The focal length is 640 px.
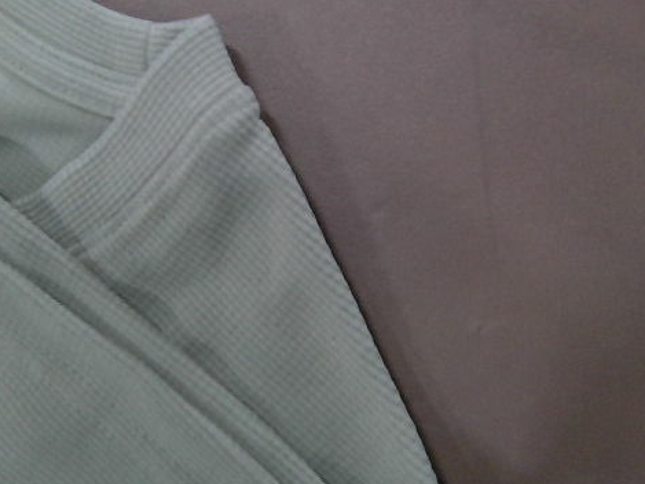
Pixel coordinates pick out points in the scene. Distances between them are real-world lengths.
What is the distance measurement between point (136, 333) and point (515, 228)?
96mm

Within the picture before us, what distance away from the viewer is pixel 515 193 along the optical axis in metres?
0.143

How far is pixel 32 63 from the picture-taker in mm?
167

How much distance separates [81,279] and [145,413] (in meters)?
0.038

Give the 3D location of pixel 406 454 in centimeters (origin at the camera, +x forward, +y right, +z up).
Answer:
(14.6, 1.9, -4.8)

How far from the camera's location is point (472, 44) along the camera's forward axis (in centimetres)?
14.4

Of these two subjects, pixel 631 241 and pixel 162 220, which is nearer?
pixel 631 241

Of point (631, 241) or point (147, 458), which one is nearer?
point (631, 241)

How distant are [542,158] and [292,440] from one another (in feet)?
0.291

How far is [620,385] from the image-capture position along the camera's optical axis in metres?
0.140

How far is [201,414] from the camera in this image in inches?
6.20

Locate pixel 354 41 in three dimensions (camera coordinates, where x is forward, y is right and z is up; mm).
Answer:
(150, 8, 48)

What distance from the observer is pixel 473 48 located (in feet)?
0.471

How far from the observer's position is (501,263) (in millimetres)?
144

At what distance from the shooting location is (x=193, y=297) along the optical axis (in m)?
0.160

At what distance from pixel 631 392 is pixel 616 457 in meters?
0.015

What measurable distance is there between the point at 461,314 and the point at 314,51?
0.071 m

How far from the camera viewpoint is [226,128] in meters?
0.149

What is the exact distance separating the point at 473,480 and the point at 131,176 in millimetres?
110

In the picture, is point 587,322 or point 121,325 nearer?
point 587,322

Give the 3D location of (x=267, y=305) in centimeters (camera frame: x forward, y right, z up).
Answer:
(15.5, -1.3, -1.5)
